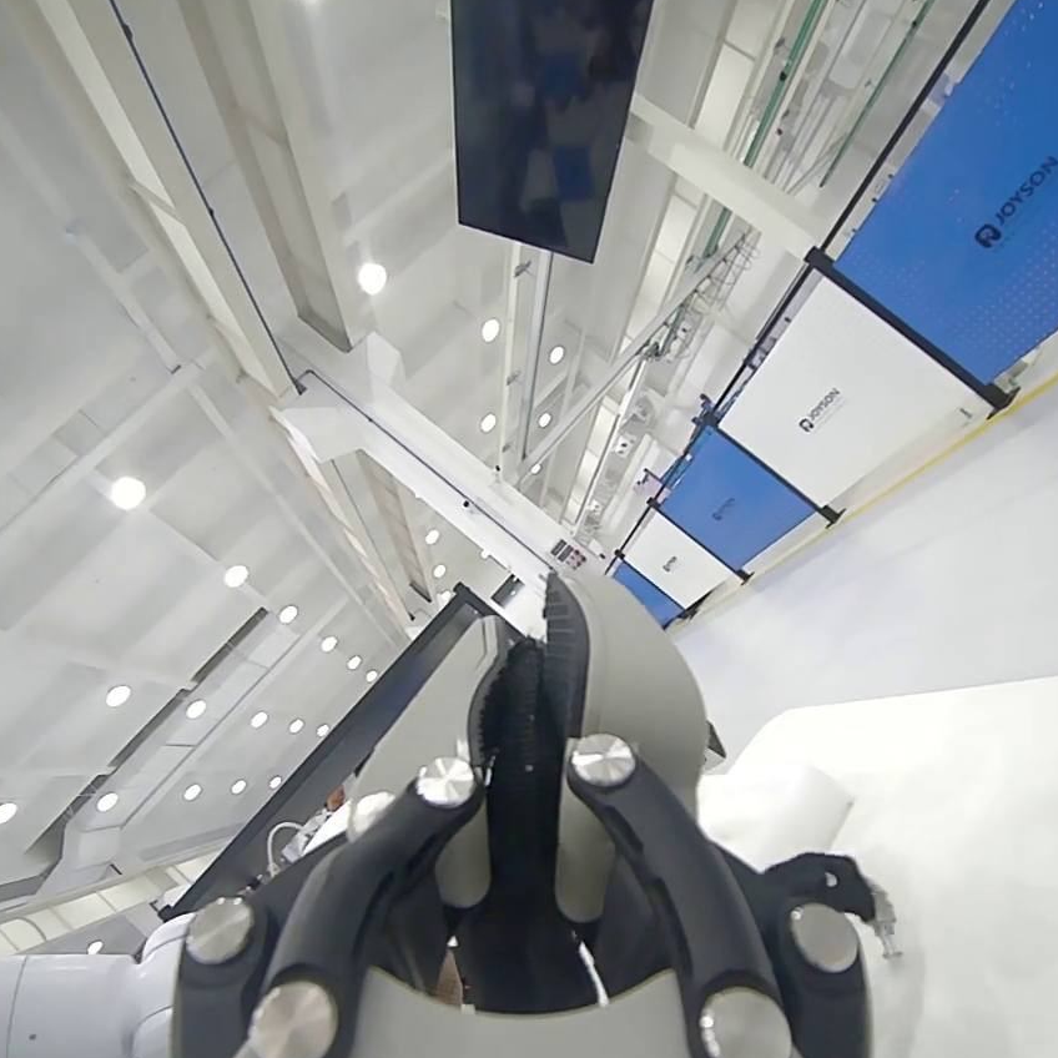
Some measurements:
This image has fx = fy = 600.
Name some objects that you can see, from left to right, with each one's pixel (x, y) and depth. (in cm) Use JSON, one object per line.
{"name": "round ceiling light", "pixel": [126, 493], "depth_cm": 381.3}
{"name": "white partition panel", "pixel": [664, 554], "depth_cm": 428.0}
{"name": "blue partition panel", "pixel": [732, 504], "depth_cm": 376.3}
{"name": "white partition panel", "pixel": [841, 391], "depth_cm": 299.3}

